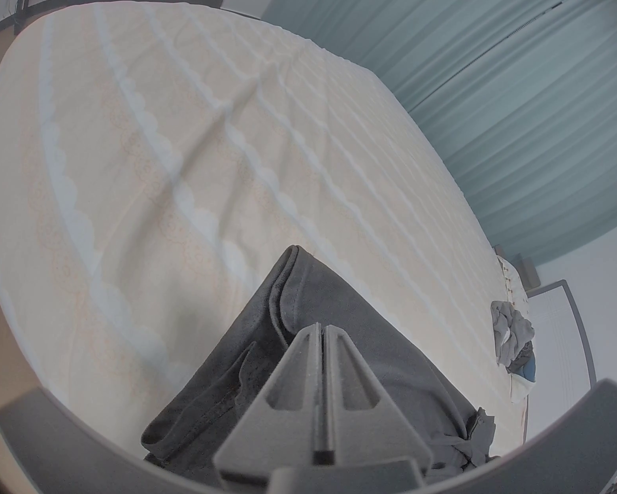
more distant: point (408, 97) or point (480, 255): point (408, 97)
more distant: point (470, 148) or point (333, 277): point (470, 148)
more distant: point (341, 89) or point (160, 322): point (341, 89)
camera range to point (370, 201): 0.274 m
